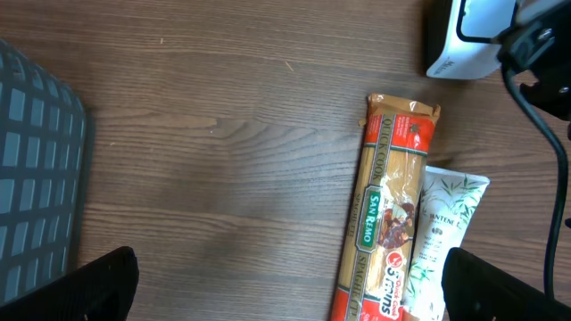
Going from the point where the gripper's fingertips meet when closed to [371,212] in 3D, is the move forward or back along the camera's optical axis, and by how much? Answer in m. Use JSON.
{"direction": "forward", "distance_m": 0.255}

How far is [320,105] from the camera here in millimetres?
396

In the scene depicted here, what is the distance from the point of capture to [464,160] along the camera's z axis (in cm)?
40.4

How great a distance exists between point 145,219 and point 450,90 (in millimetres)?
451

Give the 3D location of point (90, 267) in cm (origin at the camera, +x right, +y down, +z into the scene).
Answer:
(-5.1, 2.8, 7.5)

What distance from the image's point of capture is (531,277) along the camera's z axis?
39.6cm

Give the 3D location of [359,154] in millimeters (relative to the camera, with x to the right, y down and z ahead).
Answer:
(99, -9, 394)

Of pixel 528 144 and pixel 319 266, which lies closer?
pixel 319 266

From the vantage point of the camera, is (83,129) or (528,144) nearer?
(83,129)

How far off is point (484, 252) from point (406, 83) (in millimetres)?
258

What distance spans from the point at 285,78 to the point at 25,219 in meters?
0.32

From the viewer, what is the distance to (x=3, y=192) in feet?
0.74

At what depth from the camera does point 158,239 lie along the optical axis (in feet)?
1.20

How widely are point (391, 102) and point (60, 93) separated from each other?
382mm

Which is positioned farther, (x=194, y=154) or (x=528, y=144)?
(x=528, y=144)

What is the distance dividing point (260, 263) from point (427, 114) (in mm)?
289

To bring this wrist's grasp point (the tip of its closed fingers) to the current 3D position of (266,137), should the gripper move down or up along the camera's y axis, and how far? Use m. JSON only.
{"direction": "up", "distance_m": 0.065}

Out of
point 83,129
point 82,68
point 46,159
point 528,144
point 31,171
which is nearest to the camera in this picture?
point 31,171

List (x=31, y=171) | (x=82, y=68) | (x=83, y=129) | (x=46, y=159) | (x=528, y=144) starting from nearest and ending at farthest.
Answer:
1. (x=31, y=171)
2. (x=46, y=159)
3. (x=83, y=129)
4. (x=82, y=68)
5. (x=528, y=144)

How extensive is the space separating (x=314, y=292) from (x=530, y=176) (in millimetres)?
346

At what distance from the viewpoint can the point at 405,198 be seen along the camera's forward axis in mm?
352

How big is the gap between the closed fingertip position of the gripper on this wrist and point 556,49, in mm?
239

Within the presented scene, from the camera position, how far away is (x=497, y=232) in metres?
0.40

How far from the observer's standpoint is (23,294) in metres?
0.27

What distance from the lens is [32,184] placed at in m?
0.26

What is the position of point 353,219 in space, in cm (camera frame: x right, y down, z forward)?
(8.3, 7.3, 36.3)

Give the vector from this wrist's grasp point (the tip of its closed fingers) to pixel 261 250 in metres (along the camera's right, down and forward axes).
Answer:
(-0.032, 0.081, 0.278)
